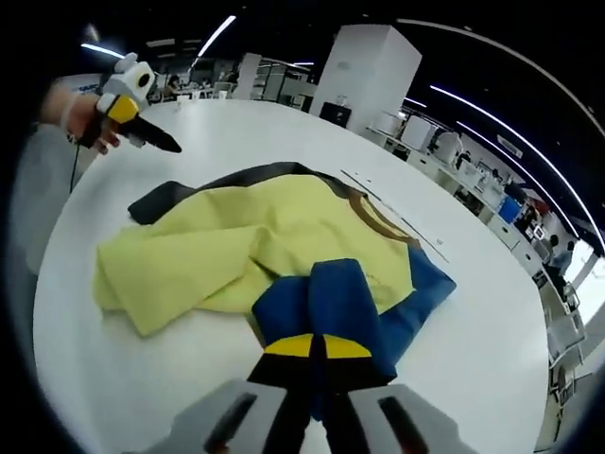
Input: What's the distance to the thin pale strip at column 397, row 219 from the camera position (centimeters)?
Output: 31.7 centimeters
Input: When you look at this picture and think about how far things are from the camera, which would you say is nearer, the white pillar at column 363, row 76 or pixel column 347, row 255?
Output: pixel column 347, row 255
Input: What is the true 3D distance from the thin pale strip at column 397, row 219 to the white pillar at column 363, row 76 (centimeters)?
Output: 279.6 centimeters
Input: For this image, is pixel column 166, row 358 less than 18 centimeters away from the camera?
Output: yes
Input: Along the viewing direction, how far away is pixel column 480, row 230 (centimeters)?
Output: 51.5 centimeters
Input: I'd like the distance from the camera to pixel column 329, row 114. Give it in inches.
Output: 91.9 inches
